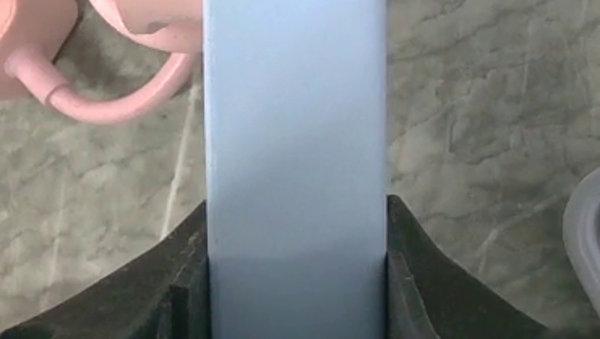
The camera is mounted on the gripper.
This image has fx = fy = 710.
[request] Let me know the depth of the point at (323,247).
[reply] 10.6 cm.
[request] Please tell me whether the point at (130,93) or the point at (273,250) is farther from the camera.
[reply] The point at (130,93).
[request] What's the difference between how far the point at (133,98) is and how far the point at (297,279) is from the camera?
[reply] 9.2 cm.
[request] Measure how far the point at (133,98) and the point at (130,93) are from each other.
[reply] 0.3 cm.
